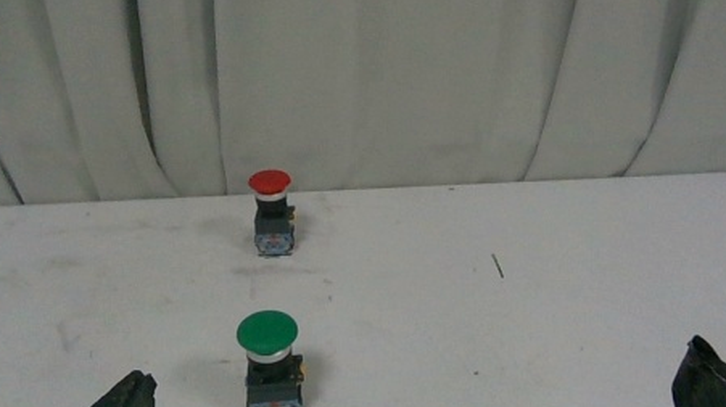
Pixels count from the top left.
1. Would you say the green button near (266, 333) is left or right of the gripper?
Left.
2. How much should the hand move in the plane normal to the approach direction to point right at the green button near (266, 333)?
Left: 53 mm, down: 188 mm.
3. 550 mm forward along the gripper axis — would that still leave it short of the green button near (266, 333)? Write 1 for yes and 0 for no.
0
